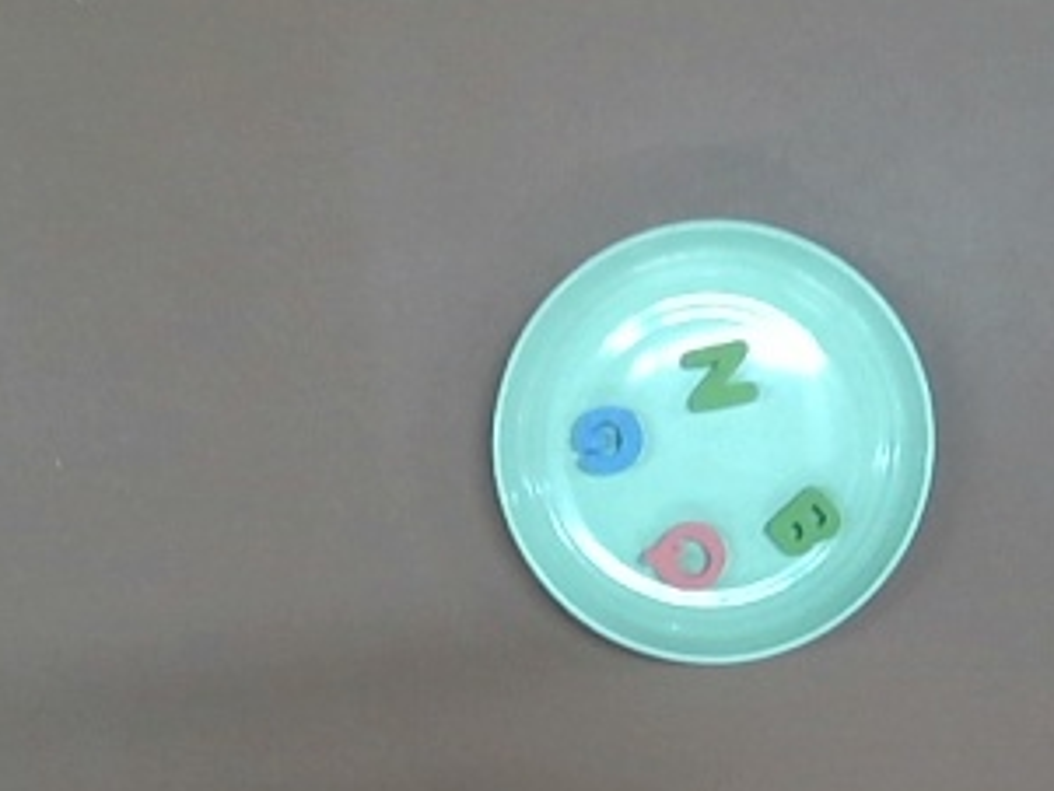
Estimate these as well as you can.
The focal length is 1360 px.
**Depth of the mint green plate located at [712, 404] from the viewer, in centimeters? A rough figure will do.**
It's roughly 63 centimeters from the lens.

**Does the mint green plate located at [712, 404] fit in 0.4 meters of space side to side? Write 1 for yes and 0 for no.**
1

